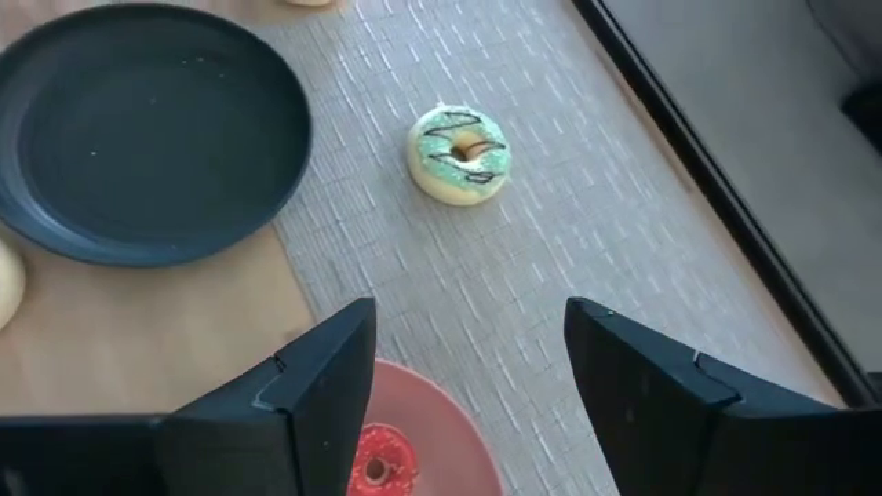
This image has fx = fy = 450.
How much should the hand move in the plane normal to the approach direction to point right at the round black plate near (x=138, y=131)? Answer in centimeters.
It's 21.5 centimeters to the left and 2.4 centimeters up in the gripper's frame.

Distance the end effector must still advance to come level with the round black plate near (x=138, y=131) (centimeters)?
I'd say 21.5 centimeters.

